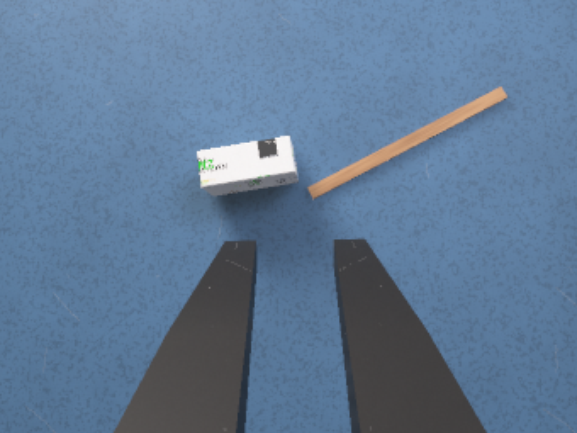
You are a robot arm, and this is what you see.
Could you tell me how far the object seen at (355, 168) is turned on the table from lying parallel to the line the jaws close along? 26 degrees
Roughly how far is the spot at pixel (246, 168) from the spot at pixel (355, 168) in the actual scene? 9.5 centimetres
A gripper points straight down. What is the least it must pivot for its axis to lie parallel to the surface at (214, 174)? 89 degrees
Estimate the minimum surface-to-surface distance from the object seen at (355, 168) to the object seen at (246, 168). 0.9 centimetres
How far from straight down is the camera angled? 7 degrees
